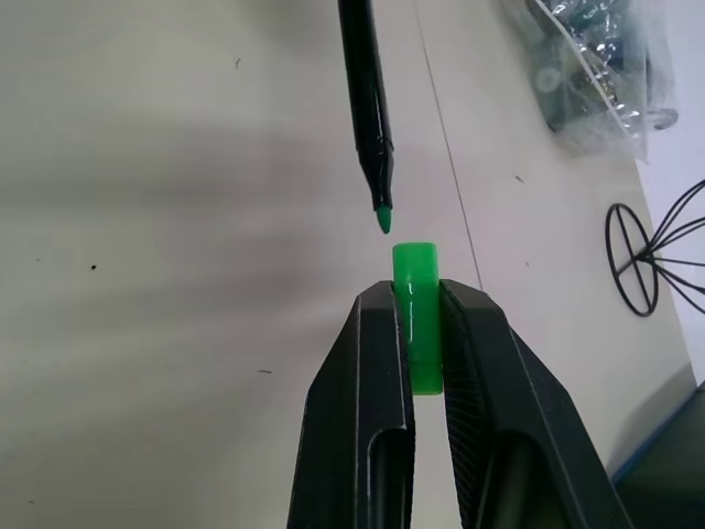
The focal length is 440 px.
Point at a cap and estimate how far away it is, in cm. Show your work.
Position in the image: (418, 289)
Endpoints: (414, 242), (421, 395)
Span in pixels = √((421 − 414)² + (395 − 242)²) = 153 px
True span ≈ 3.2 cm
Distance from the camera = focal length × true span / span in pixels = 440 × 3.2 / 153 = 9.2 cm
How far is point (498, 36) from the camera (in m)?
0.418
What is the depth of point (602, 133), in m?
0.446
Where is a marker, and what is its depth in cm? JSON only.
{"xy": [366, 99], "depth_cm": 13.3}
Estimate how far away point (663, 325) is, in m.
0.558
